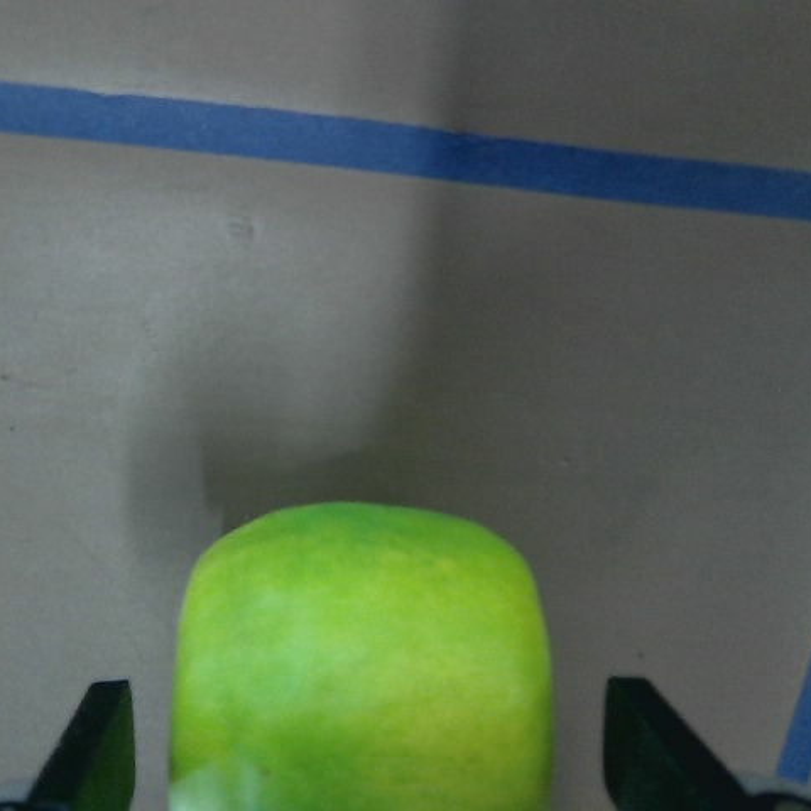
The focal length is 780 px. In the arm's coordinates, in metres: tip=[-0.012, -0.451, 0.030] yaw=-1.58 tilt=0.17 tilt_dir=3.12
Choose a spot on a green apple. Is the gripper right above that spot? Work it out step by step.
Green apple: pixel (367, 651)
Where the gripper would land: (362, 607)
Error right in the picture ≈ -0.003 m
Error up in the picture ≈ 0.028 m (as if seen from straight overhead; perspective puts the point's pixel below the landing spot)
Picture right, in the arm's axes = (cos(yaw), sin(yaw)) = (cos(-1.58), sin(-1.58)) = (-0.009, -1.000)
Picture up, in the arm's axes = (-sin(yaw), cos(yaw)) = (1.000, -0.009)
Move = error right × picture right + error up × picture up = -0.003 × (-0.009, -1.000) + 0.028 × (1.000, -0.009) = (0.028, 0.003) m
Target = tip + move = (-0.012, -0.451) + (0.028, 0.003) = (0.016, -0.448) m
Length of the move = √(0.028² + 0.003²) = 0.028 m
Lined up (within 0.02 m)? 0.028 ≥ 0.02, so no
